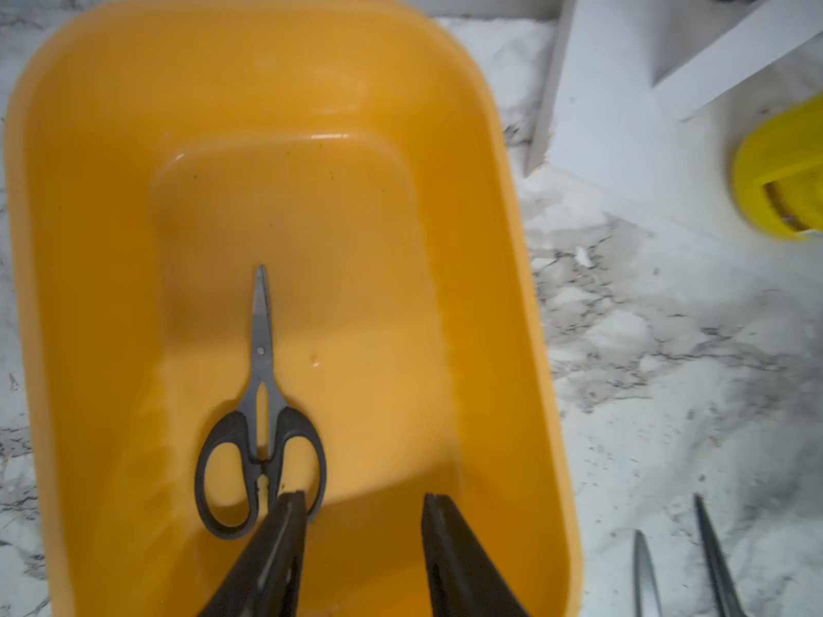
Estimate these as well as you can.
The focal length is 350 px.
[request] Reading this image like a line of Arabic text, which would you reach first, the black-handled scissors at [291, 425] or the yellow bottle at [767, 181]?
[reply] The yellow bottle.
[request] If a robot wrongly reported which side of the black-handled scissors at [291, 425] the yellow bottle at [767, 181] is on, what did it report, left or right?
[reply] Left.
